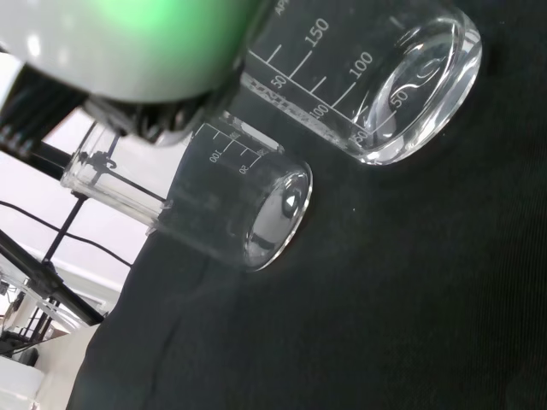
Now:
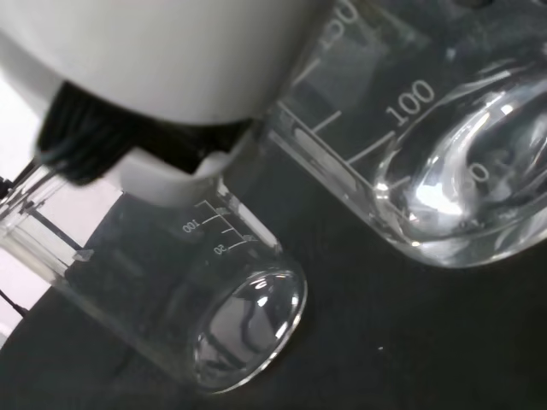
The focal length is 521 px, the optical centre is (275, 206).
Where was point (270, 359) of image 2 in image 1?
[291, 235]
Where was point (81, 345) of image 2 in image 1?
[175, 267]
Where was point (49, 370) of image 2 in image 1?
[158, 290]
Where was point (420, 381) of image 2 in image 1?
[375, 220]
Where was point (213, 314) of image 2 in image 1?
[253, 217]
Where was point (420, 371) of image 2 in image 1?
[375, 213]
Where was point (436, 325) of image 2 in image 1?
[385, 180]
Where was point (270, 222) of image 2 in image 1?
[289, 138]
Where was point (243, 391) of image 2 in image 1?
[276, 262]
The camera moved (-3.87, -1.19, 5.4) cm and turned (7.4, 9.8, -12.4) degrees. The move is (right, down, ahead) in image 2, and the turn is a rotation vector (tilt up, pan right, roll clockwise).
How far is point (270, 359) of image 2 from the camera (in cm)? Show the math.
Match in image 1: (291, 235)
Lens distortion: small
With the camera's turn undone = (291, 235) rotated by (-7.4, -9.8, 12.4) degrees = (187, 297)
Parallax in x = 187 - 270 = -83 px
Pixels from centre = 187 - 275 = -88 px
Depth = (focal length * move right - pixels from centre * move ahead) / parallax = (521 * (-3.87) - (-88) * 5.4) / (-83) = (-2016.27 - (-475.2)) / (-83) = -1541.07 / (-83) = 18.6 cm
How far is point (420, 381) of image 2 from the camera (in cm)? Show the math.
Match in image 1: (375, 220)
Lens distortion: small
With the camera's turn undone = (375, 220) rotated by (-7.4, -9.8, 12.4) degrees = (273, 298)
Parallax in x = 273 - 420 = -147 px
Pixels from centre = 273 - 275 = -2 px
Depth = (focal length * move right - pixels from centre * move ahead) / parallax = (521 * (-3.87) - (-2) * 5.4) / (-147) = (-2016.27 - (-10.8)) / (-147) = -2005.47 / (-147) = 13.6 cm
